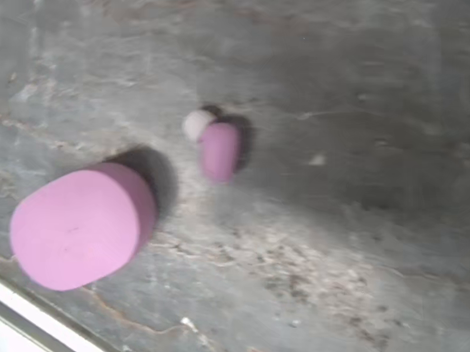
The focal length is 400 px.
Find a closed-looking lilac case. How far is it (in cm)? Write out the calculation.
Pixel: (82, 227)
Opposite edges: (60, 177), (109, 275)
Apparent size = √((109 − 60)² + (275 − 177)²) = 110 px
True size ≈ 4.0 cm
Distance from the camera = focal length × true size / apparent size = 400 × 4.0 / 110 = 14.5 cm
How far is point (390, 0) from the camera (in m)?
0.137
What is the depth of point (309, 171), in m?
0.156
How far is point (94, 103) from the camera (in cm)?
16.8
